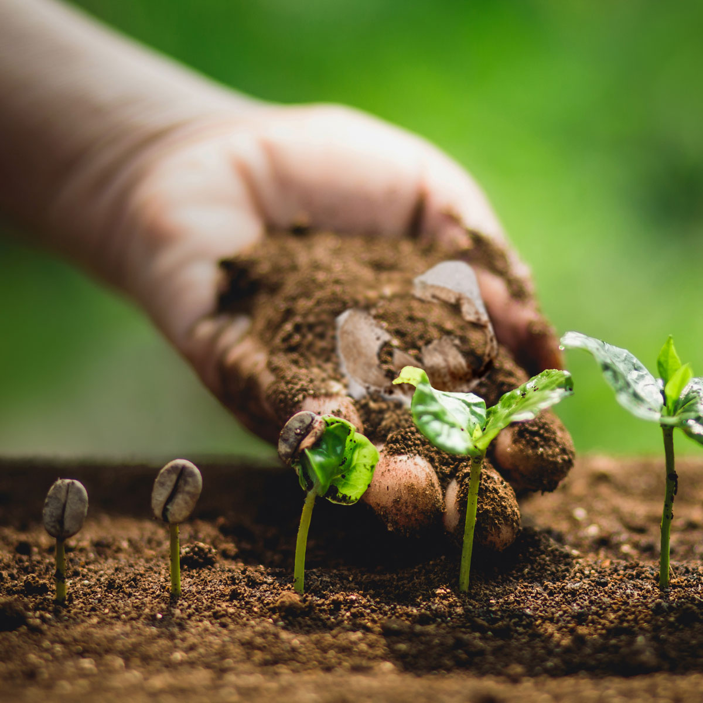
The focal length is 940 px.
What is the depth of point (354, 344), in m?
0.234
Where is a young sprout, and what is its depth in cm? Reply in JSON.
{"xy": [477, 427], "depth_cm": 19.4}
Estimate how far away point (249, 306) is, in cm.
26.2
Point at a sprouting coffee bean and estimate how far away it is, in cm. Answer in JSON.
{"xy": [176, 491], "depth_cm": 19.6}
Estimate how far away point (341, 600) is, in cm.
20.0
